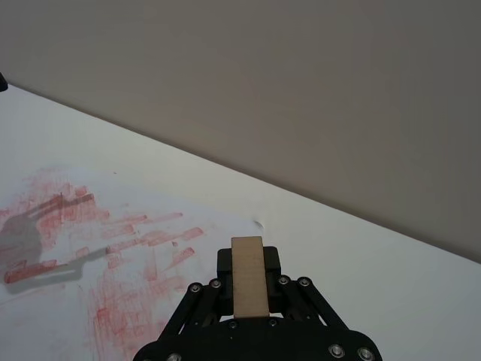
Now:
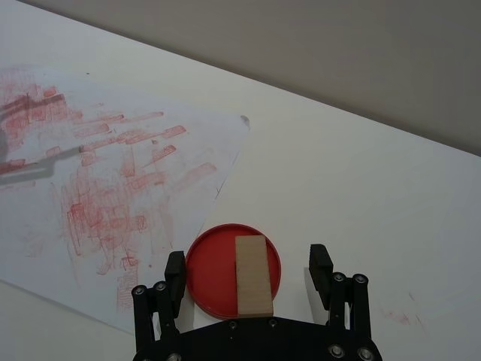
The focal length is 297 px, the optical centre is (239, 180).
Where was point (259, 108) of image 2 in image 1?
[269, 211]
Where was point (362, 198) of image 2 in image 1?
[367, 304]
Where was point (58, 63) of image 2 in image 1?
[89, 162]
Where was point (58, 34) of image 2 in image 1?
[91, 135]
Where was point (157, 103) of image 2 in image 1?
[177, 204]
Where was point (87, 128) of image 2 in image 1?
[114, 228]
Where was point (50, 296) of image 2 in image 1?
out of view
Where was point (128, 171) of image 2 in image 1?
[151, 275]
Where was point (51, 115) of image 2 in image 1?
[81, 215]
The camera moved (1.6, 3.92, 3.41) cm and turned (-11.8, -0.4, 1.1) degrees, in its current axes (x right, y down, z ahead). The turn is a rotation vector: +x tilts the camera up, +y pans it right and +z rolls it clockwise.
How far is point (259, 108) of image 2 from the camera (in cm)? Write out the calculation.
In image 1: (269, 211)
Lens distortion: small
With the camera's turn undone = (269, 211) rotated by (11.8, 0.4, -1.1) degrees = (271, 149)
Disparity in y = 149 - 108 = 41 px
Pixels from centre = 149 - 180 = -31 px
Depth = (focal length · move down - pixels from centre · move ahead) / disparity = (297 · 3.92 - (-31) · 3.41) / 41 = (1164.24 - (-105.71)) / 41 = 1269.95 / 41 = 31.0 cm
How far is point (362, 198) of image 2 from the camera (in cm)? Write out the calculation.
In image 1: (367, 304)
Lens distortion: small
With the camera's turn undone = (367, 304) rotated by (11.8, 0.4, -1.1) degrees = (363, 235)
Disparity in y = 235 - 198 = 37 px
Pixels from centre = 235 - 180 = 55 px
Depth = (focal length · move down - pixels from centre · move ahead) / disparity = (297 · 3.92 - 55 · 3.41) / 37 = (1164.24 - 187.55) / 37 = 976.69 / 37 = 26.4 cm
